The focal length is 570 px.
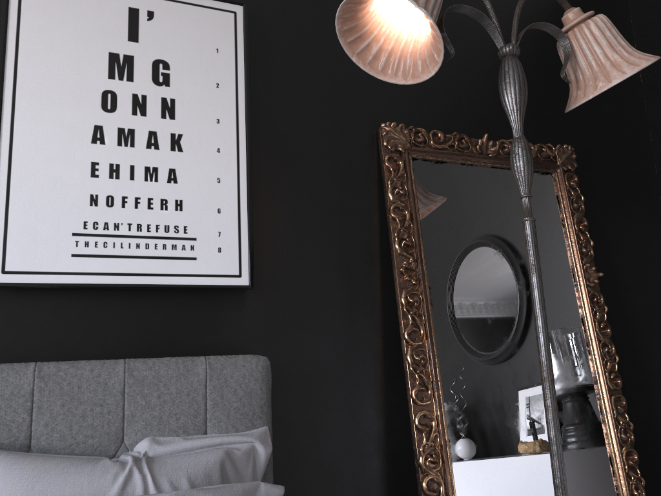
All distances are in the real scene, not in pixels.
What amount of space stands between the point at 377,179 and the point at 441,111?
47 cm

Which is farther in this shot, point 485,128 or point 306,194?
point 485,128

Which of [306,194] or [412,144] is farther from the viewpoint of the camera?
[412,144]

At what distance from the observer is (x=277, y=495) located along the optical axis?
1.43 meters

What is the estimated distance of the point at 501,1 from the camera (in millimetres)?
2707

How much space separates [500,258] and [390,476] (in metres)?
0.95

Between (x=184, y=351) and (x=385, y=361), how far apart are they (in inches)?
28.6

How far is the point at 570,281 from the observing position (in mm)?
2420

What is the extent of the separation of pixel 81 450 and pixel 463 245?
4.96 feet

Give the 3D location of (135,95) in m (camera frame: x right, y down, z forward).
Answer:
(-0.65, -0.54, 1.91)

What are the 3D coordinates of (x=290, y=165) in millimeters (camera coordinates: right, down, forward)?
(-148, -348, 2127)

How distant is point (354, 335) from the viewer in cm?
209

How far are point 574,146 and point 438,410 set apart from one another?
149cm

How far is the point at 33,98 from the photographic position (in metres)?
1.79

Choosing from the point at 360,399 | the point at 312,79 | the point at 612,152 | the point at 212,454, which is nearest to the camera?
the point at 212,454

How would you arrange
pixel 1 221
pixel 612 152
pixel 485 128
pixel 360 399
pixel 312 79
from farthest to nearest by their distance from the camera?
pixel 612 152 > pixel 485 128 > pixel 312 79 > pixel 360 399 > pixel 1 221

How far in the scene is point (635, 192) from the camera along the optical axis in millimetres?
2792

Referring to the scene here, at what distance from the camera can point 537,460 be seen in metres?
2.11

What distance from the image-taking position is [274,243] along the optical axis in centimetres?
204

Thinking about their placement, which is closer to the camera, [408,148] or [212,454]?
[212,454]

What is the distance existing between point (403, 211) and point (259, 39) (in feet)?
2.81

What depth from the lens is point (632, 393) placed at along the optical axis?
2529 mm

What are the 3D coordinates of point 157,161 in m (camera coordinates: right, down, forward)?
(-0.57, -0.33, 1.89)
